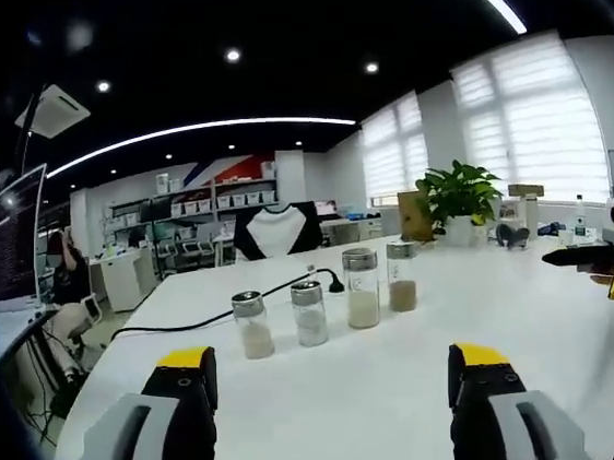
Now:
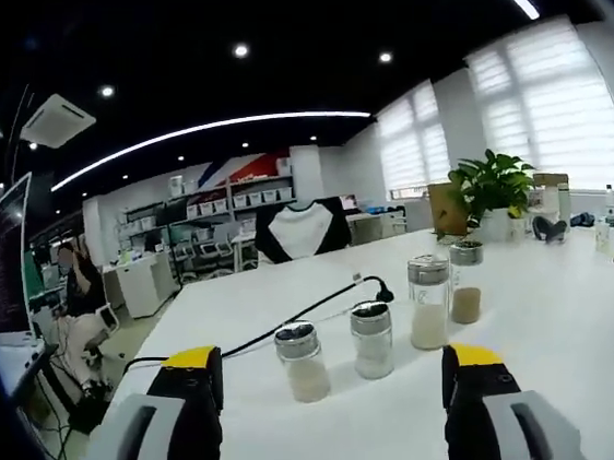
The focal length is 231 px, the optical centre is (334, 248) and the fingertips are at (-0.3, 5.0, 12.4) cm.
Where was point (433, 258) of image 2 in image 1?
[367, 250]
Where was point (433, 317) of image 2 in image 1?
[365, 301]
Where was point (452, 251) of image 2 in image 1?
[388, 247]
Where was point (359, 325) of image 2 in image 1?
[297, 297]
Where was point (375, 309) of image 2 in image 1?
[309, 285]
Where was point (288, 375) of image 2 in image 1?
[241, 334]
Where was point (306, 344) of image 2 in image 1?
[254, 307]
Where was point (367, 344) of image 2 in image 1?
[303, 315]
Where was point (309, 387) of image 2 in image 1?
[255, 342]
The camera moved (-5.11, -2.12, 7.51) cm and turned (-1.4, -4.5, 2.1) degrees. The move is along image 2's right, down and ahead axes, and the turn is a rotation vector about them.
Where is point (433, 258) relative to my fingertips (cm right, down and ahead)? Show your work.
In image 1: (367, 250)
Lens distortion: too large to triangulate
Estimated depth ≈ 27.8 cm
Right of the camera ≈ 12.8 cm
Down from the camera ≈ 1.3 cm
From the fingertips = (right, down, depth) - fingertips = (12.8, 1.3, 27.8) - (-0.3, 5.0, 12.4) = (13.1, -3.7, 15.4) cm
If I closed now, would that point be between the fingertips? no
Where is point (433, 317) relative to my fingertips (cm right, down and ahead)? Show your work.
In image 1: (365, 301)
Lens distortion: too large to triangulate
Estimated depth ≈ 26.2 cm
Right of the camera ≈ 12.5 cm
Down from the camera ≈ 8.7 cm
From the fingertips = (right, down, depth) - fingertips = (12.5, 8.7, 26.2) - (-0.3, 5.0, 12.4) = (12.8, 3.7, 13.8) cm
If I closed now, would that point be between the fingertips? no
